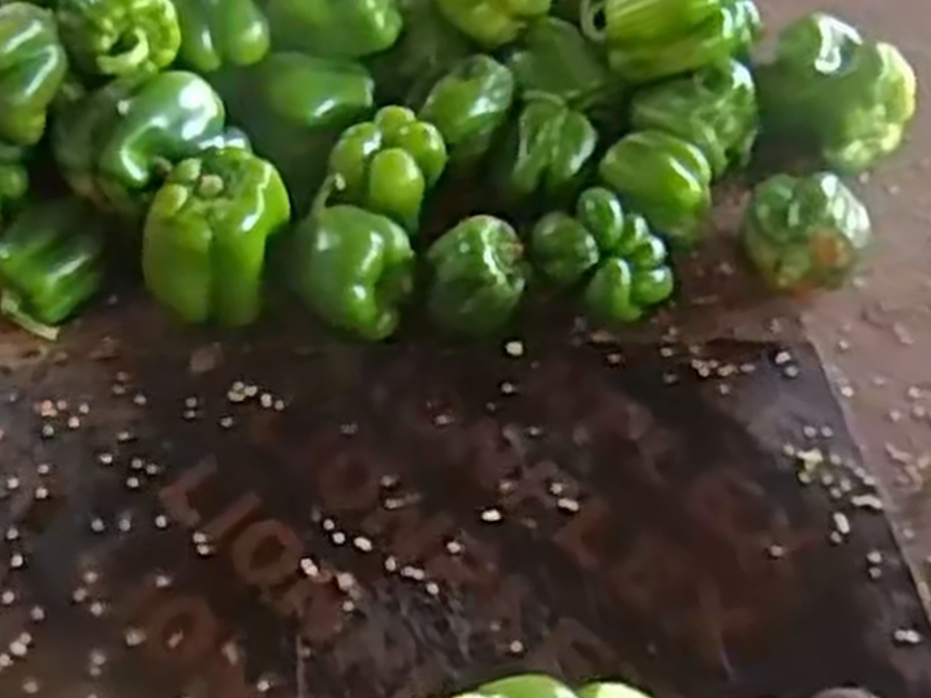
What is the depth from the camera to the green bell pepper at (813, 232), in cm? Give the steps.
Opposite edges: (741, 231), (871, 231)
True size across the line of sight ≈ 7.4 cm
Size in the image = 871 - 741 = 130 px
Focal length ≈ 1240 px
Depth = focal length · true size / size in the image = 1240 · 7.4 / 130 = 70.6 cm
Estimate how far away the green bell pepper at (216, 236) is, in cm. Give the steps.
Opposite edges: (223, 147), (223, 325)
True size across the line of sight ≈ 10.3 cm
Size in the image = 325 - 147 = 178 px
Depth = focal length · true size / size in the image = 1240 · 10.3 / 178 = 71.8 cm
